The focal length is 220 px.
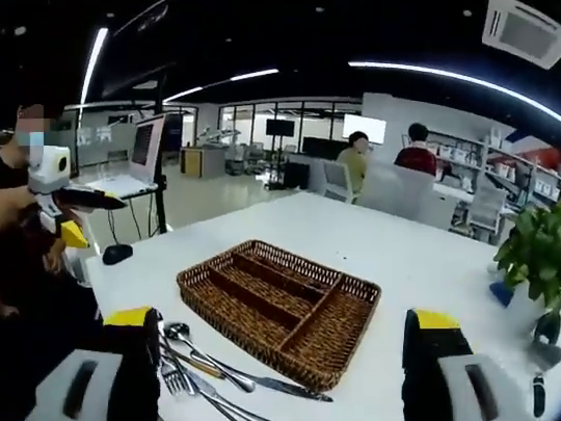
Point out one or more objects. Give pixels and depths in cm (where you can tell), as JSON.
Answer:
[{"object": "plant", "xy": [548, 257]}, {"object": "black mouse", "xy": [118, 253], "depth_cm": 47.4}, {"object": "utensils", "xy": [214, 372], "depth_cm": 24.9}, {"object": "tray", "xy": [282, 310], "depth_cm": 34.9}, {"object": "stand", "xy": [161, 209], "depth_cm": 84.1}]

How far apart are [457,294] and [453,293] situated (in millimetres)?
15

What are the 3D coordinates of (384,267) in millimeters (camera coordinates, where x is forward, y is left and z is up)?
(570, -305, -165)

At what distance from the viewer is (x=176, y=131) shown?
5.151 m

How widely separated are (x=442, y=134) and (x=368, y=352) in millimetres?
5182

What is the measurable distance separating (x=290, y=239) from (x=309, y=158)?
12.626 ft

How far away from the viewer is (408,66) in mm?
2406

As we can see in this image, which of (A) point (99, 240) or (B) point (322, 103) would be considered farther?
(B) point (322, 103)

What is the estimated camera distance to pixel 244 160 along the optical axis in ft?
16.945

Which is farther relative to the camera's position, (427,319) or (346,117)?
(346,117)

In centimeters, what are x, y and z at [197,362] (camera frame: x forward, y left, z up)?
(26.1, 12.8, -23.5)

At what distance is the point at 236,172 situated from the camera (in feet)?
17.152

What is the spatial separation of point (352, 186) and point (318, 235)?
5.276ft

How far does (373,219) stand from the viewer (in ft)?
3.171

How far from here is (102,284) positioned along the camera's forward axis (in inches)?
14.65

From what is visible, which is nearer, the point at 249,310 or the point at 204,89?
the point at 249,310

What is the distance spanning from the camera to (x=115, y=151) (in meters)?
4.453

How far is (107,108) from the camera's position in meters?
3.914
